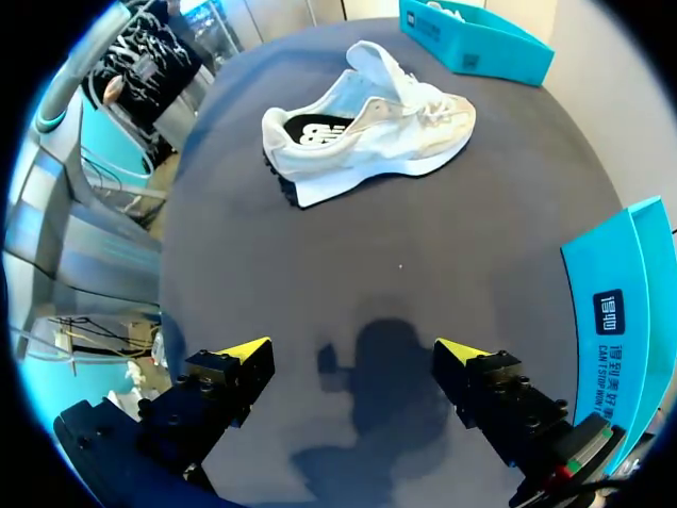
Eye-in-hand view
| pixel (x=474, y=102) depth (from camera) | 0.285 meters |
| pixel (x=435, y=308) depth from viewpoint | 0.221 meters |
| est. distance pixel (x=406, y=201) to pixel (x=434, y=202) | 0.036 meters |
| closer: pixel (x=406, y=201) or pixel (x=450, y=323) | pixel (x=450, y=323) |
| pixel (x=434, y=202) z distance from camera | 0.252 meters |
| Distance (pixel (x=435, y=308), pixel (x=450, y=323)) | 0.024 meters |
